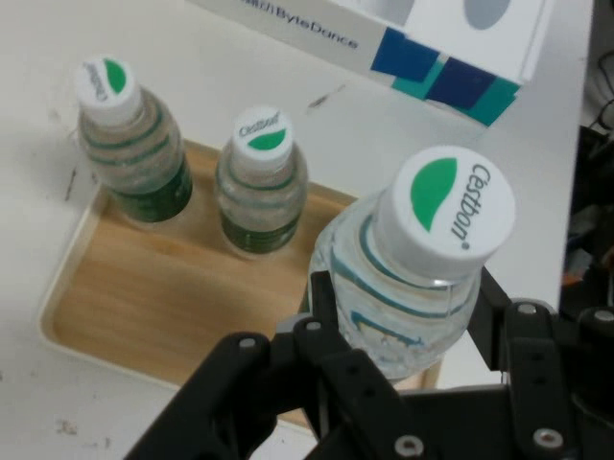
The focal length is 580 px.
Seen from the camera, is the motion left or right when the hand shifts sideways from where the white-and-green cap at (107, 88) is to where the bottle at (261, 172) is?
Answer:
right
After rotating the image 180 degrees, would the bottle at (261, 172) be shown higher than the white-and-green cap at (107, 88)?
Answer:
yes
